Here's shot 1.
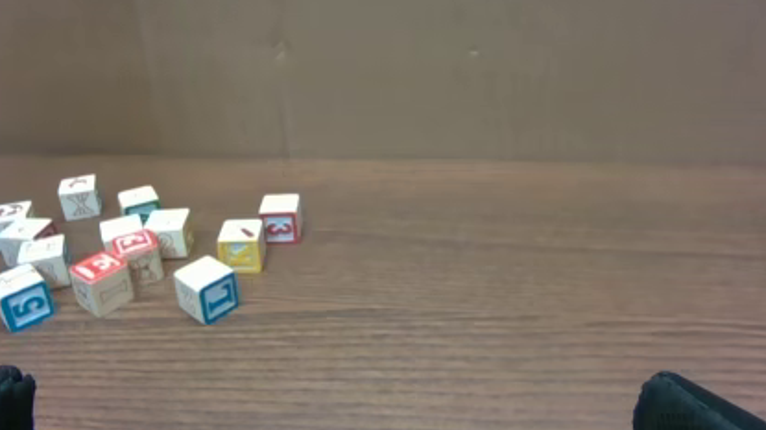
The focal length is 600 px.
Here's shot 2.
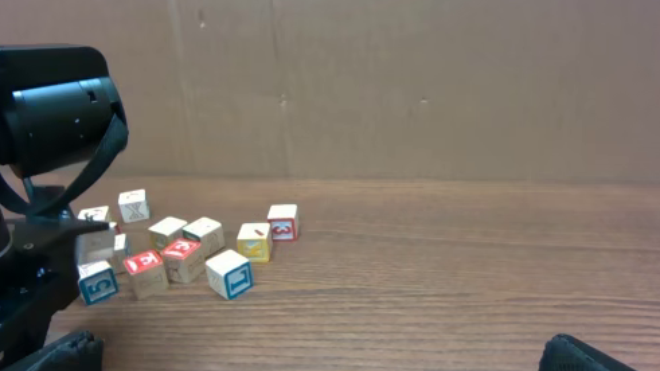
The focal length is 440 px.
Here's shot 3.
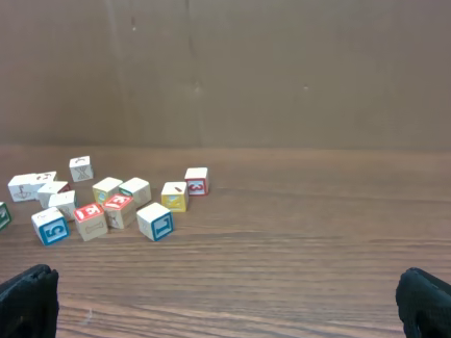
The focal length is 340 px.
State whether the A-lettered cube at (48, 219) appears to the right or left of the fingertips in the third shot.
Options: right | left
left
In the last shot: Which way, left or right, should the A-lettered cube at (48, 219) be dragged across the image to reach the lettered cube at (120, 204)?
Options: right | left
right
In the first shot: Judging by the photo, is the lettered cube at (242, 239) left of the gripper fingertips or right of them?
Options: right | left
left
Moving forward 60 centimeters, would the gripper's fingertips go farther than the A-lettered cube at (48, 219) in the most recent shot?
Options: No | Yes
Yes
